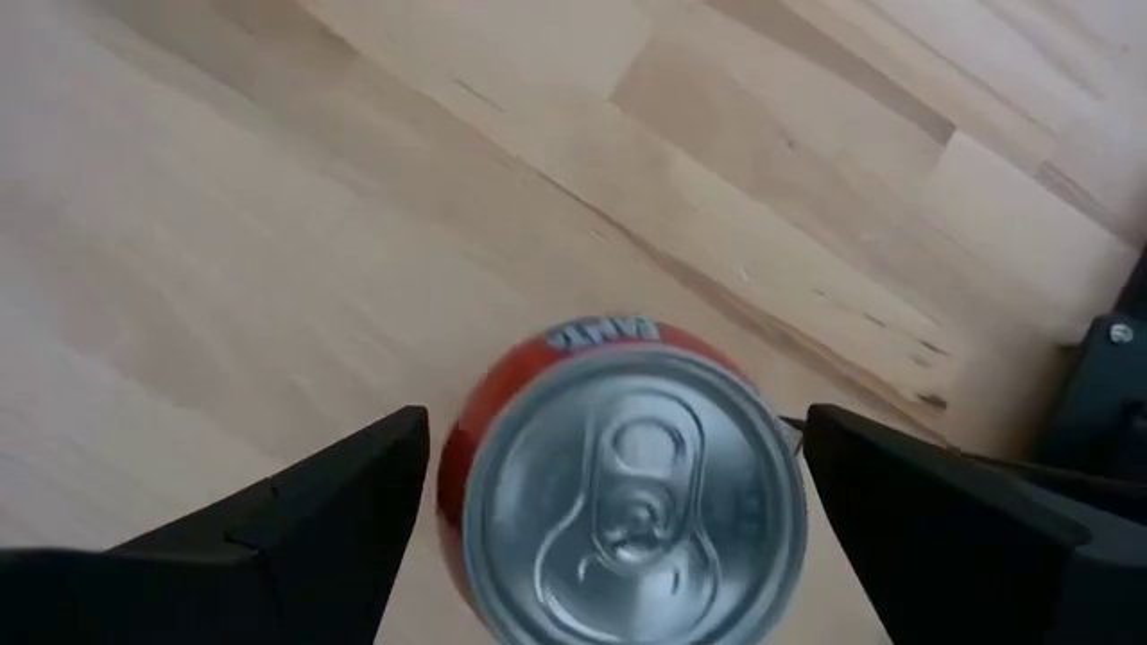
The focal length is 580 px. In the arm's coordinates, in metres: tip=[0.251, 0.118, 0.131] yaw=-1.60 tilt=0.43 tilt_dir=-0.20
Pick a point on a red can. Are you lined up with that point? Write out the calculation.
Red can: at (619, 493)
Where the gripper would land: (626, 425)
Gap right in the image ≈ -0.006 m
Gap up in the image ≈ -0.006 m
Image right, in the arm's axes = (cos(yaw), sin(yaw)) = (cos(-1.60), sin(-1.60)) = (-0.029, -1.000)
Image up, in the arm's axes = (-sin(yaw), cos(yaw)) = (1.000, -0.029)
Move = gap right × image right + gap up × image up = -0.006 × (-0.029, -1.000) + (-0.006) × (1.000, -0.029) = (-0.006, 0.006) m
Target = tip + move = (0.251, 0.118) + (-0.006, 0.006) = (0.245, 0.124) m
Distance to move = √((-0.006)² + 0.006²) = 0.008 m
Lined up (within 0.02 m)? 0.008 < 0.02, so yes
